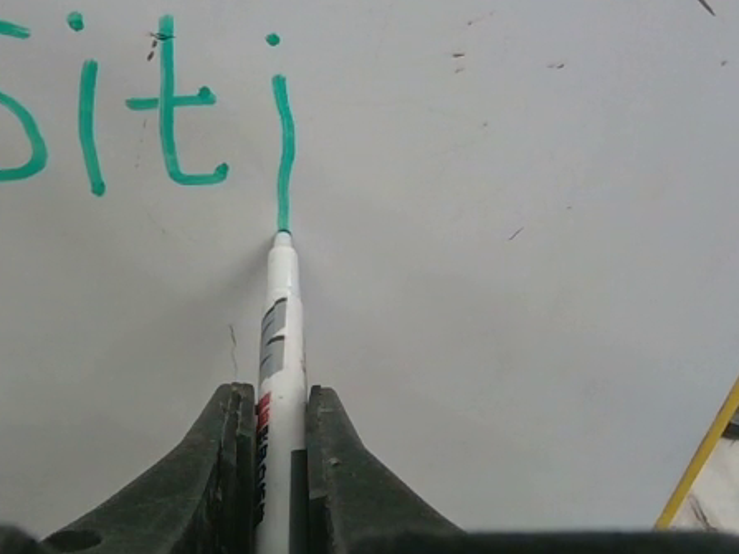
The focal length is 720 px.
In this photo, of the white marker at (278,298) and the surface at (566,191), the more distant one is the surface at (566,191).
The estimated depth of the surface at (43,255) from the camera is 7.0 inches.
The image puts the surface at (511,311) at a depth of 8.9 inches.
